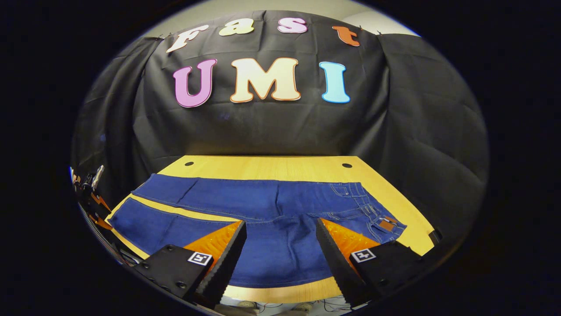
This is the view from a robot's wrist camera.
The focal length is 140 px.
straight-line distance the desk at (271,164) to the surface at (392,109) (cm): 98.7
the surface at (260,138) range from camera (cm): 76.8
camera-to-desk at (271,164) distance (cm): 69.6
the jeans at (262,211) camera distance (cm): 34.7
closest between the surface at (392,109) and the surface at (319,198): surface at (319,198)
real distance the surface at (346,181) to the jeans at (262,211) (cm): 37.2
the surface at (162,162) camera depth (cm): 72.9
